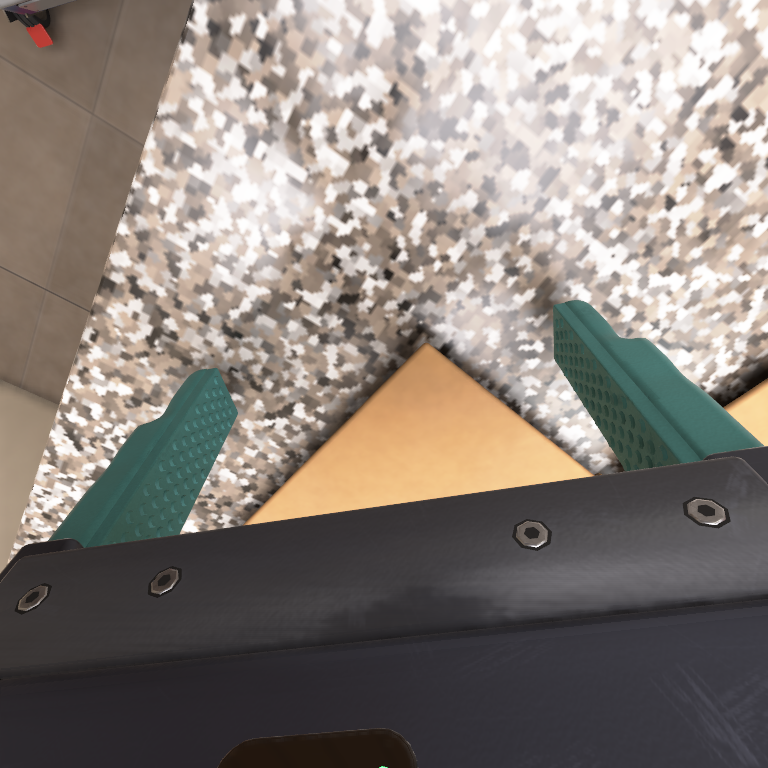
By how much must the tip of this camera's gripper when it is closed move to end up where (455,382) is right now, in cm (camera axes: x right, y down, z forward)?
(2.5, 0.7, 0.4)

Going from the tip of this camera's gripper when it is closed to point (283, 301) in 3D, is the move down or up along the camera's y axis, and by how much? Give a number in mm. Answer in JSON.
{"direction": "up", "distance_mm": 21}

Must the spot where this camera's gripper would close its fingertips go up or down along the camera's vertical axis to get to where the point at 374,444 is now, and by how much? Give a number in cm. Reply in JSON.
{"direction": "down", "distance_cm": 3.0}

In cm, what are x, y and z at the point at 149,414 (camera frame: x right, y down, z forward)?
(-9.3, 1.2, 17.9)

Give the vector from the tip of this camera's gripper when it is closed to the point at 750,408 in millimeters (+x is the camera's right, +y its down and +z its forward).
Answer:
(130, 16, 9)

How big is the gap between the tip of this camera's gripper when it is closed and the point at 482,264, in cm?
4.5

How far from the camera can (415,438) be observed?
0.17 m

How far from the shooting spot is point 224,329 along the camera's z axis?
15.9 cm

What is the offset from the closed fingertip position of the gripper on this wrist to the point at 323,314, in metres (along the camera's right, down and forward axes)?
(-0.021, -0.017, 0.003)

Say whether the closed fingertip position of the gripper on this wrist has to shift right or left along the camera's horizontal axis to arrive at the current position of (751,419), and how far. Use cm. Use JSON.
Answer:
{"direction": "right", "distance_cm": 13.3}

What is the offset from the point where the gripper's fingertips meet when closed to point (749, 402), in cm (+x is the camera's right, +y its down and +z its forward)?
(12.9, 1.4, 0.7)

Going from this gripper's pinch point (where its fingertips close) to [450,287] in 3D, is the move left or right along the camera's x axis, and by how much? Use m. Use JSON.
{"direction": "right", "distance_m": 0.022}

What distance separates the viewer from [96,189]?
1.01 metres

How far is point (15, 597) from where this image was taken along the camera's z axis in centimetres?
6.7

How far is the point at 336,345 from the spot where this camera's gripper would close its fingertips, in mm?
20

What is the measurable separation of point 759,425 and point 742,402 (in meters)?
0.01

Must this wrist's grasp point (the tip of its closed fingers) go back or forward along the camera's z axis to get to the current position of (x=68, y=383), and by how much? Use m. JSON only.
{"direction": "forward", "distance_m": 0.019}

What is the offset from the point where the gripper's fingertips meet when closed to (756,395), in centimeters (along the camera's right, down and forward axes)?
(13.0, 1.1, 0.6)
